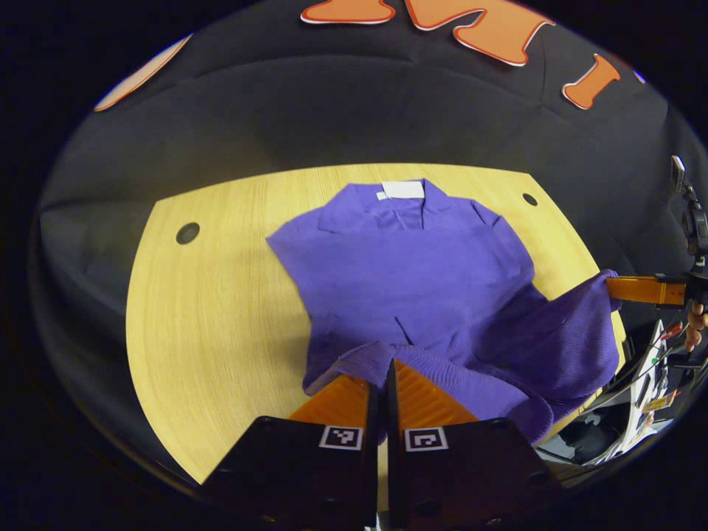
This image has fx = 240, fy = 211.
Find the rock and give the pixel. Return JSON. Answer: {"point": null}
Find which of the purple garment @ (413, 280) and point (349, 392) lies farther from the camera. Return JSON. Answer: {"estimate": "purple garment @ (413, 280)"}
